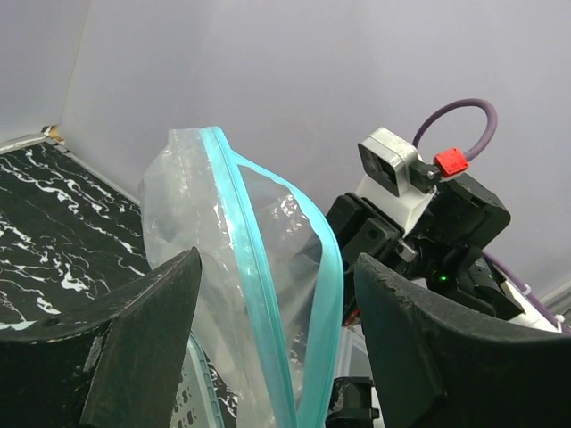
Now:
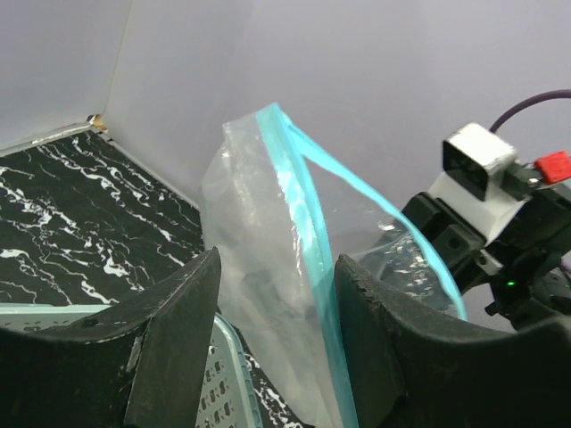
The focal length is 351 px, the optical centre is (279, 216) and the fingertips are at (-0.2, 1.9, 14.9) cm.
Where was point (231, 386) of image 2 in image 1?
[194, 394]
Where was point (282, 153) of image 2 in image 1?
[220, 162]
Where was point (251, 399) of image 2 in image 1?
[213, 406]
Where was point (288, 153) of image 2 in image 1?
[225, 162]
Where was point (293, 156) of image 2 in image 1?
[228, 164]
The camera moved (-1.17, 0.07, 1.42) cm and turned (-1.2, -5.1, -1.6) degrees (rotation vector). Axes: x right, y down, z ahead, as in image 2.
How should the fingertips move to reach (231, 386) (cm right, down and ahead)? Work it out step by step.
Same point in image 1: (194, 394)
Lens distortion: small
With the camera's turn undone = (194, 394) rotated by (1.2, 5.1, 1.6) degrees = (222, 380)
Disparity in x = 222 - 231 = -9 px, too small to triangulate
Depth by eye ≈ 35.9 cm
Right of the camera ≈ -4.9 cm
Down from the camera ≈ 17.6 cm
Offset = (right, down, depth) - fingertips = (-4.9, 17.6, 35.9) - (-0.2, 1.9, 14.9) = (-4.7, 15.7, 21.0) cm
Is that point where the fingertips would close? no
